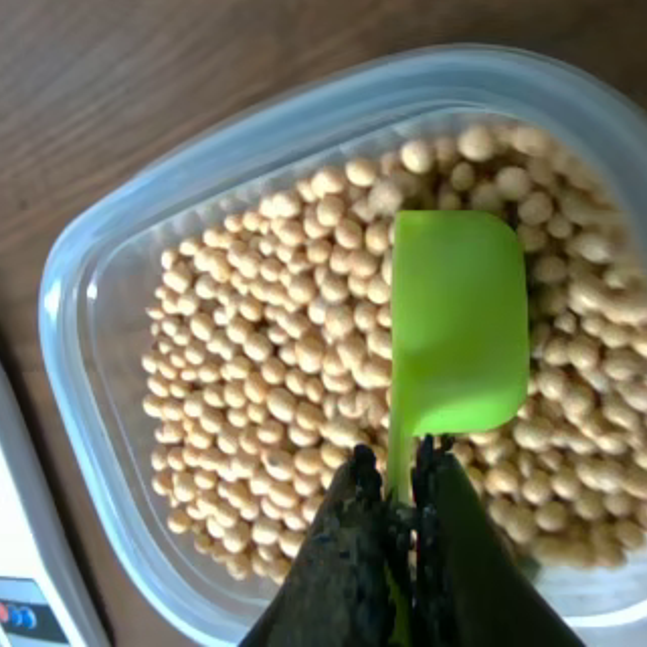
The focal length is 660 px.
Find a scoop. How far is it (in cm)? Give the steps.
Position in the image: (457, 251)
Edge pixels: (392, 354), (527, 358)
Apparent size = √((527 − 392)² + (358 − 354)²) = 135 px
Actual size ≈ 2.5 cm
Depth = focal length × actual size / apparent size = 660 × 2.5 / 135 = 12.2 cm
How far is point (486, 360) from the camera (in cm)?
11.4
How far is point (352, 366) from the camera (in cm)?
14.9
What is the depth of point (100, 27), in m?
0.24
